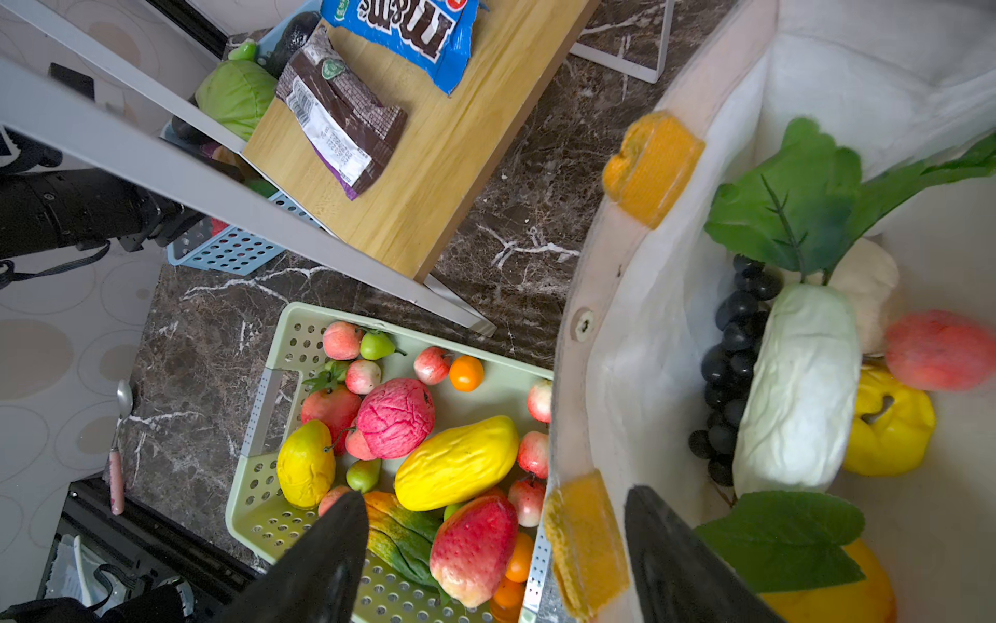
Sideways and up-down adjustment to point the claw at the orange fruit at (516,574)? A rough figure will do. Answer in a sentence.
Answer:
The planar move that aligns the end effector with the orange fruit at (516,574) is 0.02 m to the right and 0.21 m down.
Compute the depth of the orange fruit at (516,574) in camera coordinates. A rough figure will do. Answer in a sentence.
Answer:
The orange fruit at (516,574) has a depth from the camera of 0.27 m.
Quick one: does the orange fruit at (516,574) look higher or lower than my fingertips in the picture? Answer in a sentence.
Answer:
The orange fruit at (516,574) is lower in the picture.
